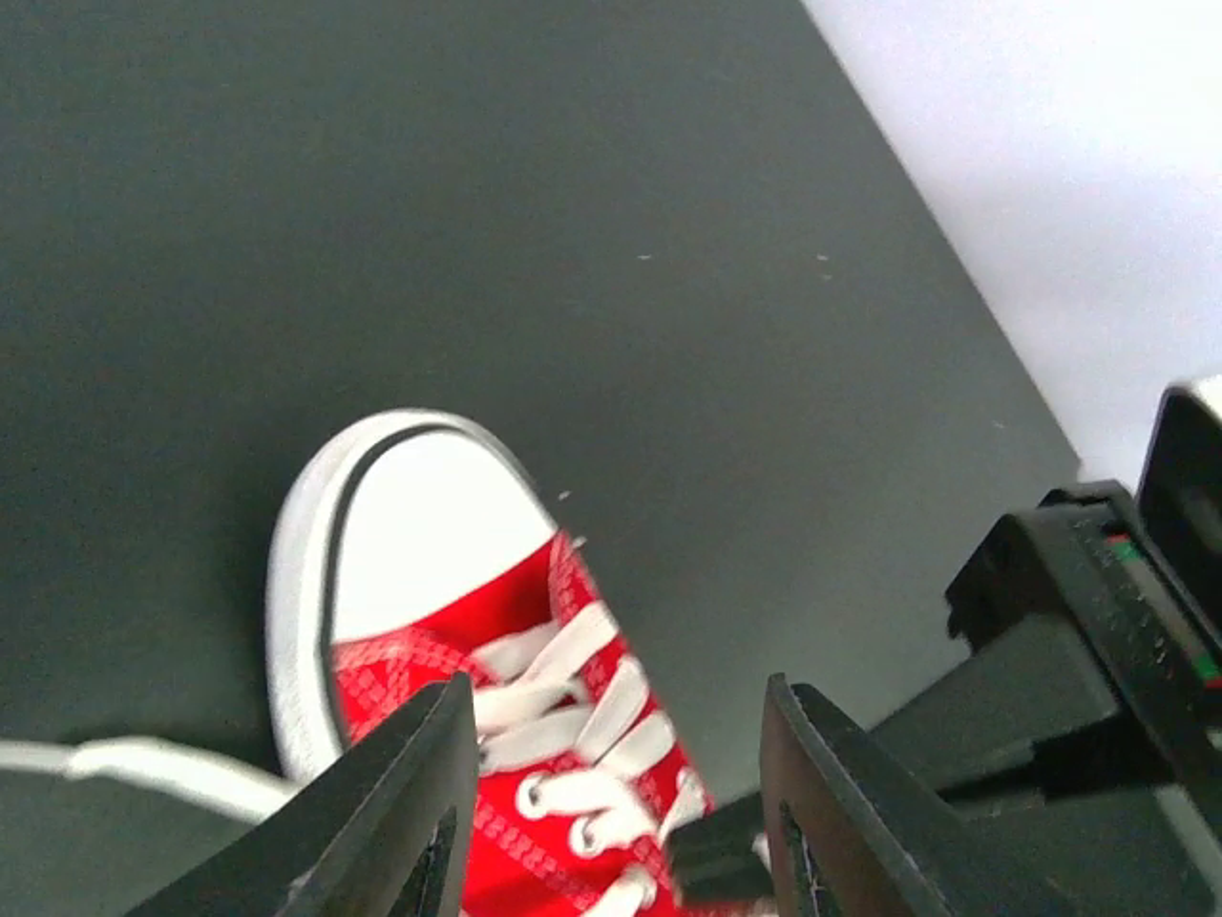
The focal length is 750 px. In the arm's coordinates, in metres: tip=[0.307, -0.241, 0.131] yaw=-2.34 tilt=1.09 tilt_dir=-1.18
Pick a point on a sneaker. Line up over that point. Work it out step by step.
Sneaker: at (422, 564)
Spot straight below the gripper: (311, 790)
Offset right in the image ≈ 0.003 m
Offset up in the image ≈ 0.047 m
Image right, in the arm's axes = (cos(yaw), sin(yaw)) = (cos(-2.34), sin(-2.34)) = (-0.696, -0.718)
Image up, in the arm's axes = (-sin(yaw), cos(yaw)) = (0.718, -0.696)
Move = offset right × image right + offset up × image up = 0.003 × (-0.696, -0.718) + 0.047 × (0.718, -0.696) = (0.032, -0.035) m
New position = tip + move = (0.307, -0.241) + (0.032, -0.035) = (0.339, -0.276) m
Length of the move = √(0.032² + (-0.035)²) = 0.047 m
Already lined up (within 0.02 m)? 0.047 ≥ 0.02, so no
